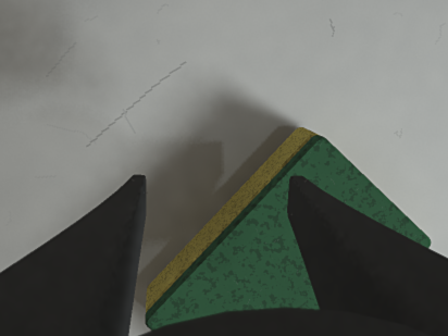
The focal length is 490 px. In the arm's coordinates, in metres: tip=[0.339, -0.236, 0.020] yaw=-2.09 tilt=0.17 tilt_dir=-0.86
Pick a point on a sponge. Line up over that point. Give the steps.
Sponge: at (262, 238)
Spot straight below the gripper: (201, 158)
Gap right in the image ≈ 0.021 m
Gap up in the image ≈ -0.025 m
Image right, in the arm's axes = (cos(yaw), sin(yaw)) = (cos(-2.09), sin(-2.09)) = (-0.496, -0.868)
Image up, in the arm's axes = (-sin(yaw), cos(yaw)) = (0.868, -0.496)
Move = gap right · image right + gap up · image up = 0.021 · (-0.496, -0.868) + (-0.025) · (0.868, -0.496) = (-0.032, -0.006) m
New position = tip + move = (0.339, -0.236) + (-0.032, -0.006) = (0.307, -0.242) m
Distance to move = √((-0.032)² + (-0.006)²) = 0.033 m
Lined up before the move (within 0.02 m)? 0.033 ≥ 0.02, so no
